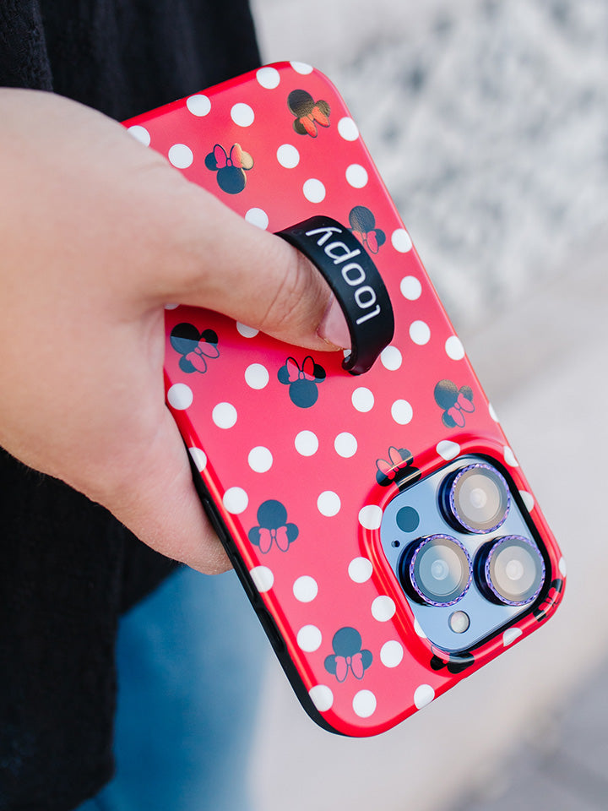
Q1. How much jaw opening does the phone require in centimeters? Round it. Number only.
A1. 7

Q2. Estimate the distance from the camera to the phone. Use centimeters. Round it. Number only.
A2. 21

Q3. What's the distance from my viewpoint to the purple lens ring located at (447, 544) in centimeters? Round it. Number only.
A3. 22

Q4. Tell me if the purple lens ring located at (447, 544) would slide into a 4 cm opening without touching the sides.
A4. Yes

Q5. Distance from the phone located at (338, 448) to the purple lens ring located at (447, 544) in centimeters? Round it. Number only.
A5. 4

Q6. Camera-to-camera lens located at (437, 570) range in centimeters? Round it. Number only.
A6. 22

